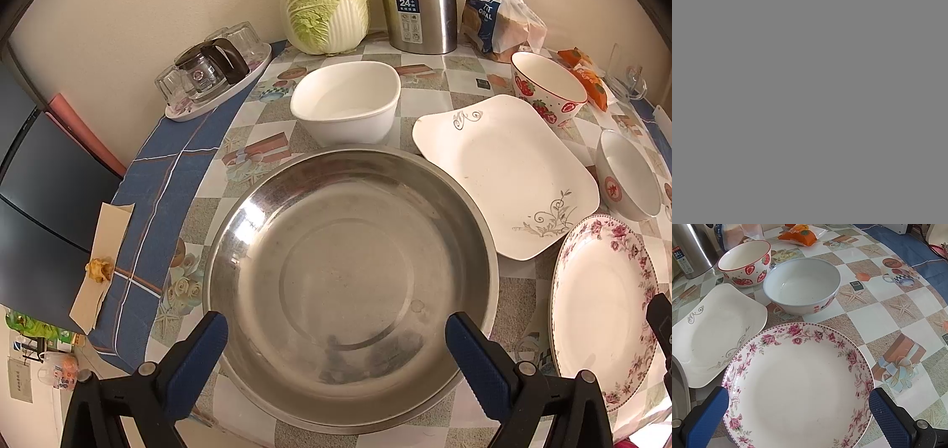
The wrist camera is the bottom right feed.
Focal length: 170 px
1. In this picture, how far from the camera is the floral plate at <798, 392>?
Estimated at 197 mm.
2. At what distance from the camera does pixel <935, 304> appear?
Somewhere near 257 mm.
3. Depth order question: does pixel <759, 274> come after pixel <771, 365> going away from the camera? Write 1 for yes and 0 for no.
1
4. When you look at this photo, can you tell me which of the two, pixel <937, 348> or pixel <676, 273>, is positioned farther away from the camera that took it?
That's pixel <676, 273>.
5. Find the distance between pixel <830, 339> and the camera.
214 mm or so.
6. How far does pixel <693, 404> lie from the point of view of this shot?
It's about 193 mm away.
